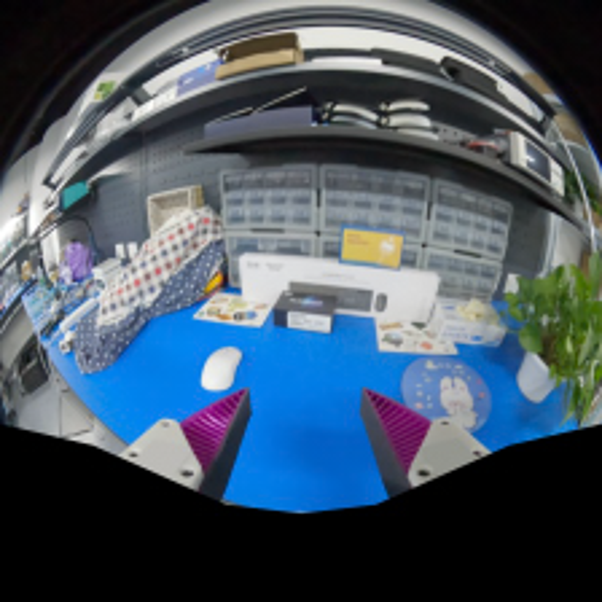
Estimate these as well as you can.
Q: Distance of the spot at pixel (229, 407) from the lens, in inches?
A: Approximately 4.9in.
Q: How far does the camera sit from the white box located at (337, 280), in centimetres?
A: 58.3cm from the camera.
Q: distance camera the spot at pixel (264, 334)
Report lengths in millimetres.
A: About 548mm from the camera.
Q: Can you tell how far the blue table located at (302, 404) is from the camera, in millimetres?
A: Estimated at 374mm.
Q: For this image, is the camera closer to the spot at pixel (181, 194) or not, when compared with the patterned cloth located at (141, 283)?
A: no
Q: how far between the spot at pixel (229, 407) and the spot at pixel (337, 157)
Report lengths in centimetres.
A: Just about 74.3cm.
